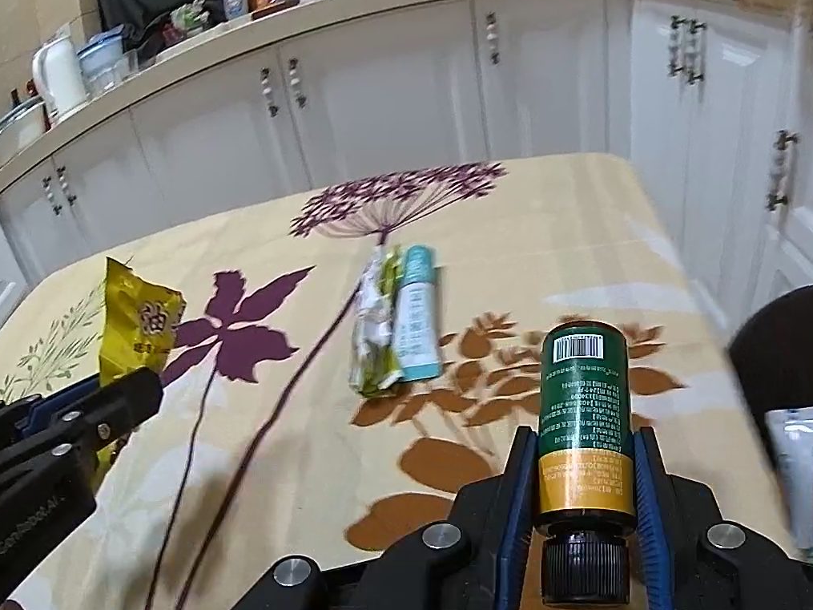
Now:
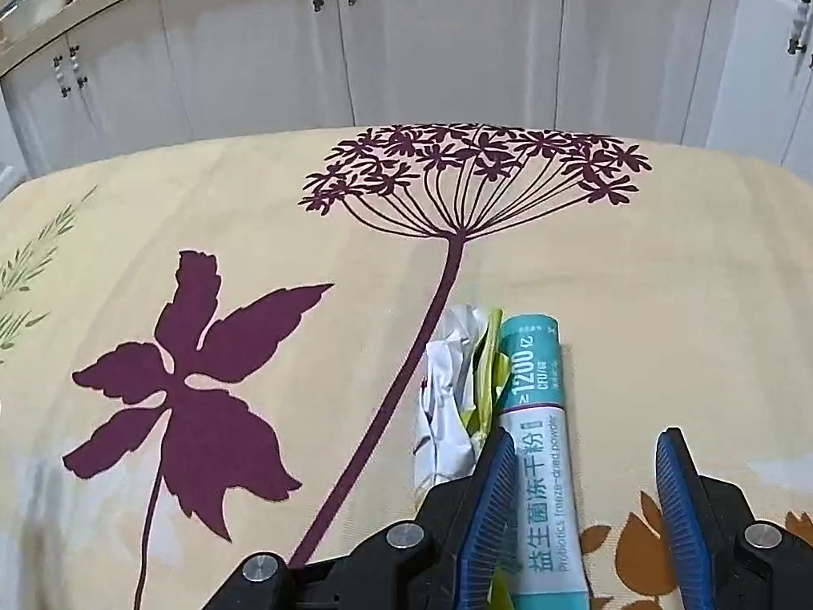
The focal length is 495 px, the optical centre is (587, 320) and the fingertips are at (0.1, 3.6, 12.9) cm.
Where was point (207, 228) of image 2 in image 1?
[227, 260]
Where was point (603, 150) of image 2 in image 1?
[475, 170]
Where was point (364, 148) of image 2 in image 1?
[326, 199]
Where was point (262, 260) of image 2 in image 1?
[270, 266]
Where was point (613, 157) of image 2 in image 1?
[481, 173]
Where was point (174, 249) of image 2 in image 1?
[209, 274]
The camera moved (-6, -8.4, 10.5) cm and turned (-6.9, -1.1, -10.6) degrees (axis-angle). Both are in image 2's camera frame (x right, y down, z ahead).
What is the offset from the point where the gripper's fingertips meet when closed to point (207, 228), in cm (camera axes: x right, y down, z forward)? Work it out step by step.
In image 1: (227, 260)
Lens distortion: too large to triangulate
Depth by eye ≈ 18.6 cm
Right of the camera ≈ -18.6 cm
Down from the camera ≈ -4.5 cm
From the fingertips = (right, down, depth) - fingertips = (-18.6, -4.5, 18.6) - (0.1, 3.6, 12.9) = (-18.7, -8.1, 5.7) cm
Would closing now pinch that exact spot? no
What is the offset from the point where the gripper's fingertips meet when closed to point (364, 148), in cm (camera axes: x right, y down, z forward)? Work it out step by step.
In image 1: (326, 199)
Lens distortion: too large to triangulate
Depth by eye ≈ 23.2 cm
Right of the camera ≈ -11.8 cm
Down from the camera ≈ -9.1 cm
From the fingertips = (right, down, depth) - fingertips = (-11.8, -9.1, 23.2) - (0.1, 3.6, 12.9) = (-11.9, -12.7, 10.3) cm
Would closing now pinch that exact spot? no
